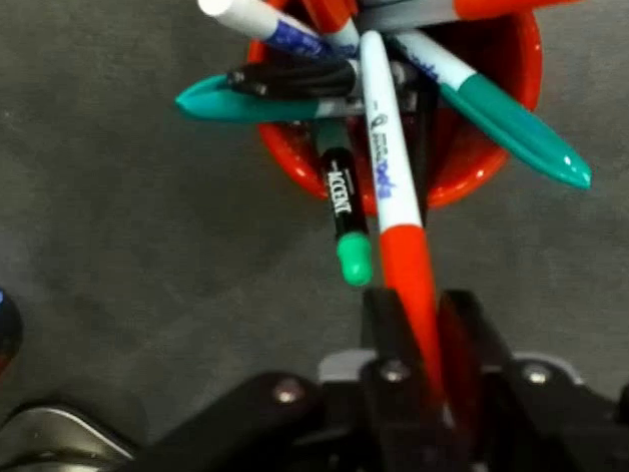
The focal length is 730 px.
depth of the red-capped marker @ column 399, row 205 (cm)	19
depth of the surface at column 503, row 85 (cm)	25
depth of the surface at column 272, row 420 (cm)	11
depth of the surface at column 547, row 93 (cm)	31
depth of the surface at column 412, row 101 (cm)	24
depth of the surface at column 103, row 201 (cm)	35
